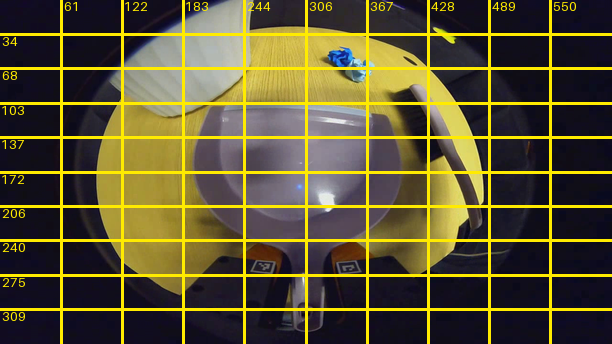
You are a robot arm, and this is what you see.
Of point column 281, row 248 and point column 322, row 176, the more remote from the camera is point column 322, row 176.
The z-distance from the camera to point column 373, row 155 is 158 mm.
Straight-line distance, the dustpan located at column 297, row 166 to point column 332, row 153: 41 mm.
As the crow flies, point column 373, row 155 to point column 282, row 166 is 100 mm.
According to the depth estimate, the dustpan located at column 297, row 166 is 152 mm from the camera.
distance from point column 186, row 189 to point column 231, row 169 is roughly 74 mm
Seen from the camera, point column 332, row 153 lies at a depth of 157 mm.
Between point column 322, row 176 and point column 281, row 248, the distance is 88 mm.
